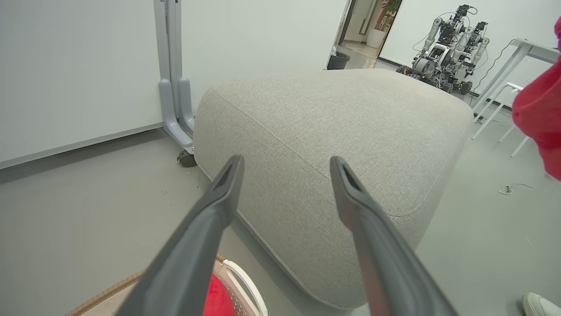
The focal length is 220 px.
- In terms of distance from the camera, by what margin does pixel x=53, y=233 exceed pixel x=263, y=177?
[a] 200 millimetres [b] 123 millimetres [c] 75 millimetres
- c
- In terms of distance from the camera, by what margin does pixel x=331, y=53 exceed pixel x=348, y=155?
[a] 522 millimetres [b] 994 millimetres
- b
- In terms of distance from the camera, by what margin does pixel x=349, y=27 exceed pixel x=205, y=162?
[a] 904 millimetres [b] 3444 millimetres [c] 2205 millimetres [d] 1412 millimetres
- b
